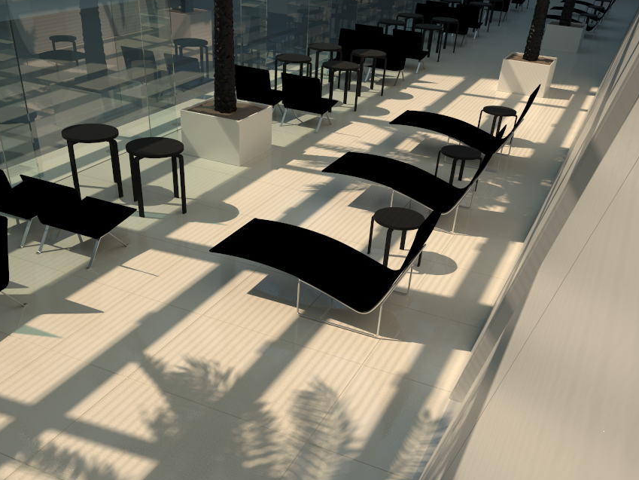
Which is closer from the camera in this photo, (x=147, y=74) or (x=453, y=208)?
(x=453, y=208)

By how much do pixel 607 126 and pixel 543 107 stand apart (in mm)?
10719

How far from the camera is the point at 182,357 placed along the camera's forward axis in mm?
5577

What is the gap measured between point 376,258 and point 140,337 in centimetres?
291

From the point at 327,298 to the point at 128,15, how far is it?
553cm

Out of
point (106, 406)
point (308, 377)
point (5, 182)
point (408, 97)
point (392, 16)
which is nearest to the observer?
point (106, 406)

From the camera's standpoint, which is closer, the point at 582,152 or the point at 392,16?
the point at 582,152

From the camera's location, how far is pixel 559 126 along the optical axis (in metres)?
13.0

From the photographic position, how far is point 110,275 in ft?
22.3

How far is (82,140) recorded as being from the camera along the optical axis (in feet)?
26.9

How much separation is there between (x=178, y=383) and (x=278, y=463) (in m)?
1.24

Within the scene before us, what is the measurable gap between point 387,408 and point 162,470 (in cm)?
183

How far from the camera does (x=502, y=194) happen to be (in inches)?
379

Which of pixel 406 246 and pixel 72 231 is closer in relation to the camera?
pixel 72 231

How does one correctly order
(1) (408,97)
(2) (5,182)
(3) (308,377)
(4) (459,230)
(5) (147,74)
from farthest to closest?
1. (1) (408,97)
2. (5) (147,74)
3. (4) (459,230)
4. (2) (5,182)
5. (3) (308,377)

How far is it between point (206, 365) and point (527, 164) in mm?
7208

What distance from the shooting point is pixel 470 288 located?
23.1 feet

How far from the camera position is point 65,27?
875cm

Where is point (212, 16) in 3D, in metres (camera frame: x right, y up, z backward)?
(-1.77, 3.62, -11.70)

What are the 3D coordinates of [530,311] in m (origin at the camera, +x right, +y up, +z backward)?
(0.60, -0.20, -1.89)

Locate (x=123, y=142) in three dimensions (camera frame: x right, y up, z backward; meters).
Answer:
(-2.91, 1.42, -10.16)

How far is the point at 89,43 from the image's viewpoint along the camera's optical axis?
30.1ft

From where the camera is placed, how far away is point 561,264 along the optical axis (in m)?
1.71
